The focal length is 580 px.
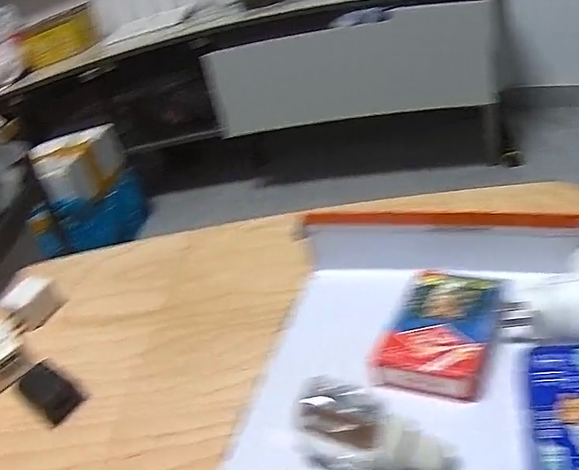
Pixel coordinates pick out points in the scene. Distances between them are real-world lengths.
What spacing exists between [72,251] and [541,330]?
698 mm

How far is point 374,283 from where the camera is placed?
41.4 centimetres

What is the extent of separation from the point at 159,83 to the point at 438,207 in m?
1.117

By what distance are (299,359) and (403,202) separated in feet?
0.656

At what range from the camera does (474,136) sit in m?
1.502

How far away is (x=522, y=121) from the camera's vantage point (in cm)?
154.4

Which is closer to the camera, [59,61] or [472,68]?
[472,68]

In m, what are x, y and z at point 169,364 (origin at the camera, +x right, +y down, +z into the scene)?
(-0.084, 0.087, 0.397)

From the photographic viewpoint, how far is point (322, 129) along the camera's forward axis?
1711 mm

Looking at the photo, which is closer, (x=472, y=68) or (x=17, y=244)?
(x=17, y=244)

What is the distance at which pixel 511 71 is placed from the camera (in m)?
1.582

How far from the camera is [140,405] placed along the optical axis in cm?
36.8

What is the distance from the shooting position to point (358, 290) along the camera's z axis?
41.2 cm

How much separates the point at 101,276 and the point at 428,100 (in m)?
0.909

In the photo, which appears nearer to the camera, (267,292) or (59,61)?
(267,292)

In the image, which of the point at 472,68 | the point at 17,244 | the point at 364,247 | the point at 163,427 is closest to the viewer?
the point at 163,427

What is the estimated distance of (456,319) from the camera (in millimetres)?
333

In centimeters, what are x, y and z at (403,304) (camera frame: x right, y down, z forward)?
(7.0, 4.2, 35.5)

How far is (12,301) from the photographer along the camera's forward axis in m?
0.480

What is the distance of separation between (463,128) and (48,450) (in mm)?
1425

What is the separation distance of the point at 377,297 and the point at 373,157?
45.12 inches

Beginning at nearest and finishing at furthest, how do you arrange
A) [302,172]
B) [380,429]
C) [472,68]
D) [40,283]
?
1. [380,429]
2. [40,283]
3. [472,68]
4. [302,172]

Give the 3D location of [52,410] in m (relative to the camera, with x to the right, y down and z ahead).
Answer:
(-0.164, 0.110, 0.366)
